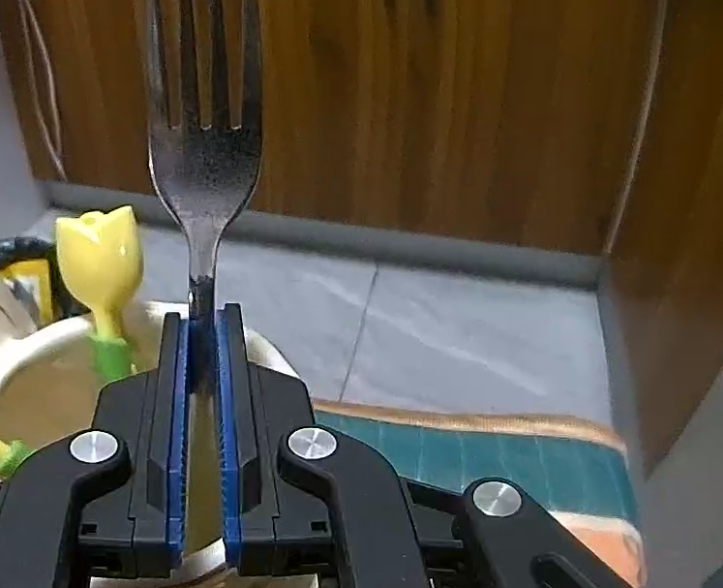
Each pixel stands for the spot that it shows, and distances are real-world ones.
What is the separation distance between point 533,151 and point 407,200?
0.801ft

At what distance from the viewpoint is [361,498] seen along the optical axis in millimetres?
77

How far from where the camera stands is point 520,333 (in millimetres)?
1067

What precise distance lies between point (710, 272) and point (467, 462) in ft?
1.731

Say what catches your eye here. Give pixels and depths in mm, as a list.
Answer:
- fork (206, 170): 132 mm

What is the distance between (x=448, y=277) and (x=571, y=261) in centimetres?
24.6

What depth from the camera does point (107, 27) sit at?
92.0cm

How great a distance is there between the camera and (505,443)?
0.273 meters

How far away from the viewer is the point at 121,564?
7.0 cm

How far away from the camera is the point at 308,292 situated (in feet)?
3.672

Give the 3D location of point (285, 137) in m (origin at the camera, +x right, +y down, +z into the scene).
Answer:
(-0.132, -0.275, 1.019)

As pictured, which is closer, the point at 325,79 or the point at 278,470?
the point at 278,470

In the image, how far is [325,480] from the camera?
0.265 ft

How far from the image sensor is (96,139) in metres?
1.089

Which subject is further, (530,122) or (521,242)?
(521,242)

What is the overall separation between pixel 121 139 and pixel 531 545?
117.1 cm

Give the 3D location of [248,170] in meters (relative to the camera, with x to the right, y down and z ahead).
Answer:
(-0.026, -0.029, 0.135)

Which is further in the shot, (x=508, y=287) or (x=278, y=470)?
(x=508, y=287)
